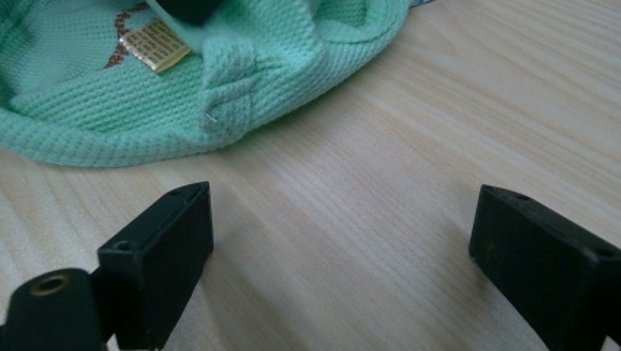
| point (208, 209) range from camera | 85mm |
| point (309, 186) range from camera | 114mm |
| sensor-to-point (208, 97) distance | 96mm |
